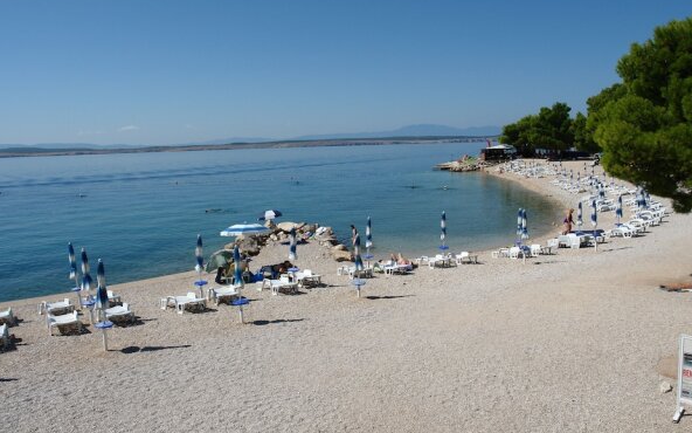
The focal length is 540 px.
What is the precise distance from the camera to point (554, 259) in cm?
1848

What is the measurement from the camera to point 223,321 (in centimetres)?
1308

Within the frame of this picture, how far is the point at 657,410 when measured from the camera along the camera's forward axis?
736 centimetres

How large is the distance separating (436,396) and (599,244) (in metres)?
14.9

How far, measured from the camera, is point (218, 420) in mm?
7686

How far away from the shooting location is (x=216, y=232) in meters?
33.7

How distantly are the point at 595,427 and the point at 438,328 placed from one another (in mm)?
4516

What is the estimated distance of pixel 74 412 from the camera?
324 inches

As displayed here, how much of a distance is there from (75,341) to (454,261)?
1199 centimetres

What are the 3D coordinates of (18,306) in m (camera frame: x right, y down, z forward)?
(-10.47, 2.86, 17.21)

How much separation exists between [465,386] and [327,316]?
16.5ft

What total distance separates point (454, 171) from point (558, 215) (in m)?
45.3

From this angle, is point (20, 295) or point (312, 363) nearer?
point (312, 363)

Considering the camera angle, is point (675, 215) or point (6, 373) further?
point (675, 215)

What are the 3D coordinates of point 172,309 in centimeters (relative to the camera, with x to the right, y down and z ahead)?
(-464, 248, 1446)

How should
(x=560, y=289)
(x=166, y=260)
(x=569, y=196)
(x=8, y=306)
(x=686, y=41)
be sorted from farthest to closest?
(x=569, y=196)
(x=166, y=260)
(x=8, y=306)
(x=560, y=289)
(x=686, y=41)

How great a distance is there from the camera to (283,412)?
25.8 feet

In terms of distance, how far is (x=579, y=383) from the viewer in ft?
27.3

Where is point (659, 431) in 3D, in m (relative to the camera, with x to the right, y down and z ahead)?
(3.91, 2.68, 6.86)

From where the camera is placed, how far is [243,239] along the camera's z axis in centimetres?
2716

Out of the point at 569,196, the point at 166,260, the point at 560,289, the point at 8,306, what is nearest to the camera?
the point at 560,289

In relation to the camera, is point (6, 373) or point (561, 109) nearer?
point (6, 373)

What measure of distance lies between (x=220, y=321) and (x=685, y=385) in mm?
9557
